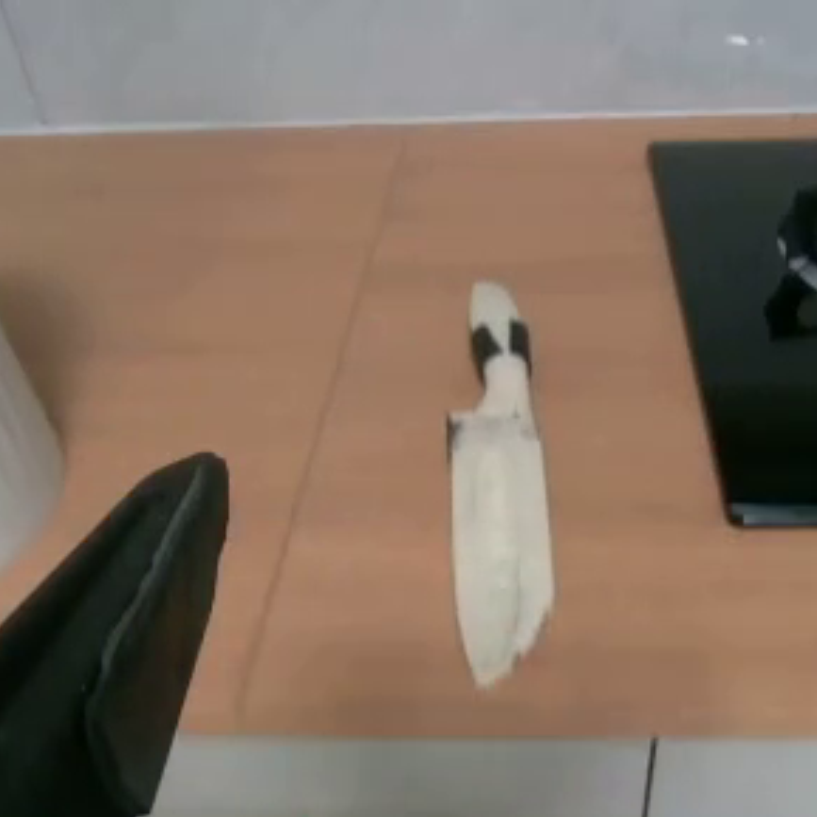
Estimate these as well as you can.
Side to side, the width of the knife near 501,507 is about 4.3 cm.
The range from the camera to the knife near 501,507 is 40.5 cm.
